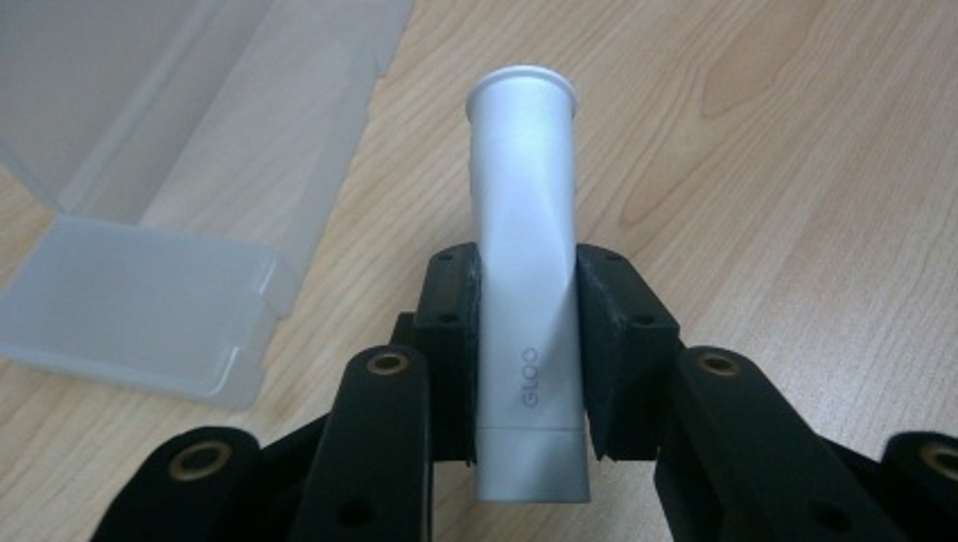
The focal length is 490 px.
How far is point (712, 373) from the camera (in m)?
0.070
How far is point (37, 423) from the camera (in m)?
0.143
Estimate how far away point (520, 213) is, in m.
0.098
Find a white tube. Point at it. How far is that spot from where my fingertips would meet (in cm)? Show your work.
Where the fingertips would meet: pixel (520, 303), depth ≈ 11.4 cm
White tube: pixel (529, 434), depth ≈ 8.6 cm
Ahead = object depth - fingertip depth = 8.6 - 11.4 = -2.8 cm
Right of the fingertips ≈ -0.1 cm
Down from the fingertips ≈ 2.1 cm
Straight-line distance = √(ahead² + right² + down²) = √((-2.8)² + (-0.1)² + 2.1²) = 3.5 cm
